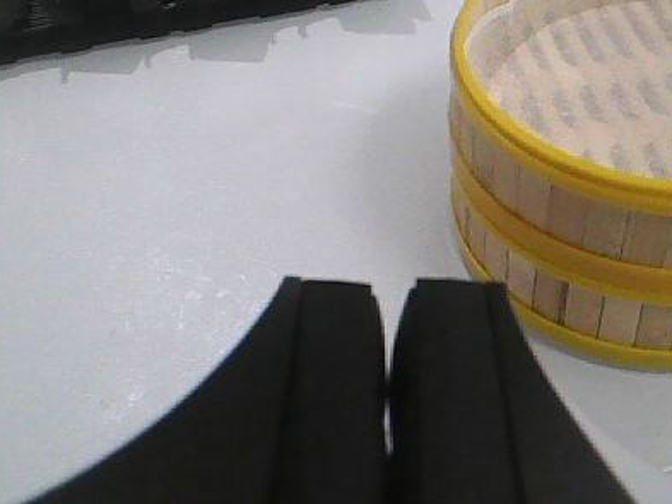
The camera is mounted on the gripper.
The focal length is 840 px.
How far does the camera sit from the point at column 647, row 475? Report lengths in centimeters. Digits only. 39.4
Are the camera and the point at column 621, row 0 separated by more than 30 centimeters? Yes.
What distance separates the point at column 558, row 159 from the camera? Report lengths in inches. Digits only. 13.9
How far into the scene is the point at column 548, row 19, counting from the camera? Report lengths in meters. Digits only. 0.467
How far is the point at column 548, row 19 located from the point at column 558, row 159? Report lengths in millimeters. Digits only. 151
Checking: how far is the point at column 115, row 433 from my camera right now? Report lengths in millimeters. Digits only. 440
